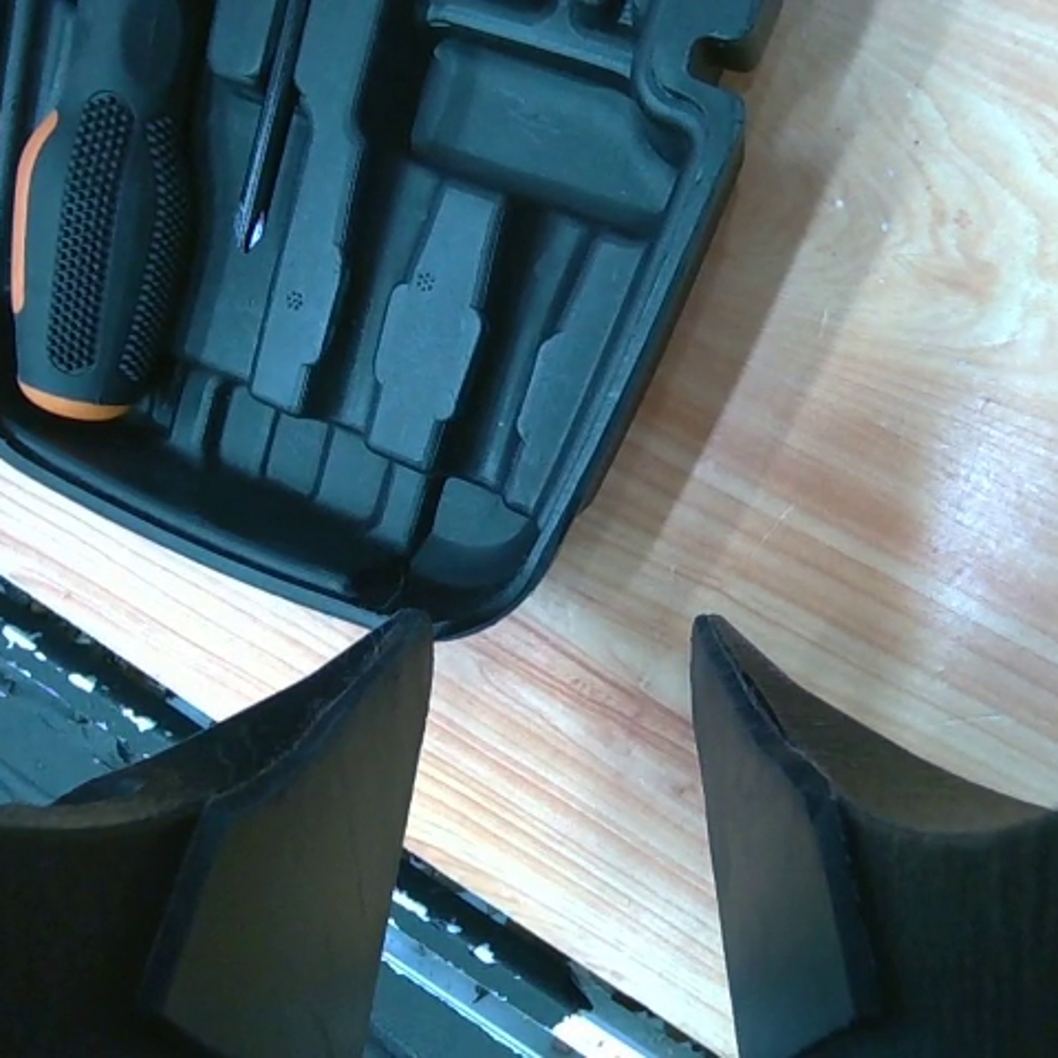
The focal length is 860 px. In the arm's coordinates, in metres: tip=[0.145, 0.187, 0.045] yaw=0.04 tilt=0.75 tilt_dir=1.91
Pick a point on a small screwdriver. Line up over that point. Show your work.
Small screwdriver: pixel (104, 170)
Where the gripper would land: (608, 591)
Error right in the picture ≈ -0.089 m
Error up in the picture ≈ 0.084 m
Picture right, in the arm's axes = (cos(yaw), sin(yaw)) = (cos(0.04), sin(0.04)) = (0.999, 0.040)
Picture up, in the arm's axes = (-sin(yaw), cos(yaw)) = (-0.040, 0.999)
Move = error right * picture right + error up * picture up = -0.089 * (0.999, 0.040) + 0.084 * (-0.040, 0.999) = (-0.092, 0.080) m
Target = tip + move = (0.145, 0.187) + (-0.092, 0.080) = (0.053, 0.267) m
Distance to move = sqrt((-0.092)^2 + 0.080^2) = 0.122 m
Lined up before moving (within 0.02 m)? 0.122 >= 0.02, so no
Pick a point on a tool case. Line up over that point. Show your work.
Tool case: pixel (373, 430)
Where the gripper would land: (608, 591)
Error right in the picture ≈ -0.039 m
Error up in the picture ≈ 0.035 m
Picture right, in the arm's axes = (cos(yaw), sin(yaw)) = (cos(0.04), sin(0.04)) = (0.999, 0.040)
Picture up, in the arm's axes = (-sin(yaw), cos(yaw)) = (-0.040, 0.999)
Move = error right * picture right + error up * picture up = -0.039 * (0.999, 0.040) + 0.035 * (-0.040, 0.999) = (-0.040, 0.033) m
Target = tip + move = (0.145, 0.187) + (-0.040, 0.033) = (0.105, 0.220) m
Distance to move = sqrt((-0.040)^2 + 0.033^2) = 0.052 m
Lined up before moving (within 0.02 m)? 0.052 >= 0.02, so no
